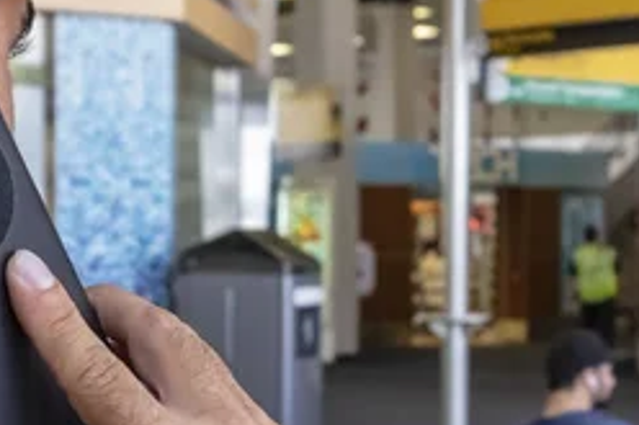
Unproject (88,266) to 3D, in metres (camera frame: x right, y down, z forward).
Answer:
(-1.04, 0.24, 8.43)

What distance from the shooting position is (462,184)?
688 cm

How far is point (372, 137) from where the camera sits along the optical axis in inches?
1169

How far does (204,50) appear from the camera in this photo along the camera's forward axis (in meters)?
10.7

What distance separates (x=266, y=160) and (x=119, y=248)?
5326 mm

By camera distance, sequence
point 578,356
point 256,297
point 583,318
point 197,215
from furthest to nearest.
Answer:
point 583,318 → point 197,215 → point 256,297 → point 578,356

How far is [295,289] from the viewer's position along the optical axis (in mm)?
8511

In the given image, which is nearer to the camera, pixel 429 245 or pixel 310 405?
pixel 310 405

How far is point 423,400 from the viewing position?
16771mm

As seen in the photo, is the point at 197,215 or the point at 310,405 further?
the point at 197,215

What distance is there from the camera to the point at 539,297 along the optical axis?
2939 centimetres

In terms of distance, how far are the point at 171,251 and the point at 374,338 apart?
1802 cm

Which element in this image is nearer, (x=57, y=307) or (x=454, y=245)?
(x=57, y=307)

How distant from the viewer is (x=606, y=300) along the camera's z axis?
22.2 m

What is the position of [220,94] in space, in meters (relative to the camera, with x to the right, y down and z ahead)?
(-0.67, -0.80, 12.81)

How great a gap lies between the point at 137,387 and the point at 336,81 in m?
19.3

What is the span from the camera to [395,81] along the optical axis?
96.5 feet

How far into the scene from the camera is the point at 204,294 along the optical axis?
8.67 metres

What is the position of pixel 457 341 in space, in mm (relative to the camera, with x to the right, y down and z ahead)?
(503, 471, 6893)

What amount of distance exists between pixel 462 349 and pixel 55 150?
230 centimetres

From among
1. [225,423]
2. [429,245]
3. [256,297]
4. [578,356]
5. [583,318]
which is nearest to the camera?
[225,423]

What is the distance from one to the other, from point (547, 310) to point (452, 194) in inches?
902

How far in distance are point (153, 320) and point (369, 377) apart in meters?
18.5
